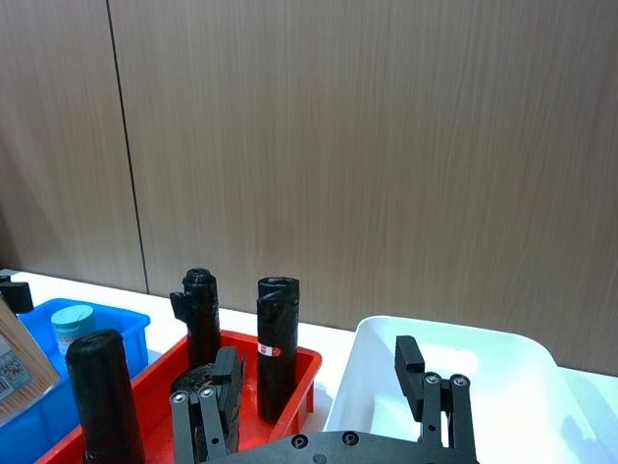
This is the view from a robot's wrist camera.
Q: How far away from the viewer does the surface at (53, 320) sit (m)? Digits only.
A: 0.492
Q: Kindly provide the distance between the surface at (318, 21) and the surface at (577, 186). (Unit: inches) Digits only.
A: 15.5
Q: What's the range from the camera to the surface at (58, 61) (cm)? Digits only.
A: 64.9
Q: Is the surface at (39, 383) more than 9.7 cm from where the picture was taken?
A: Yes
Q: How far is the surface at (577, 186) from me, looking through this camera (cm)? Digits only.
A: 47.9
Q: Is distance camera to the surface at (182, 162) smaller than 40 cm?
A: No
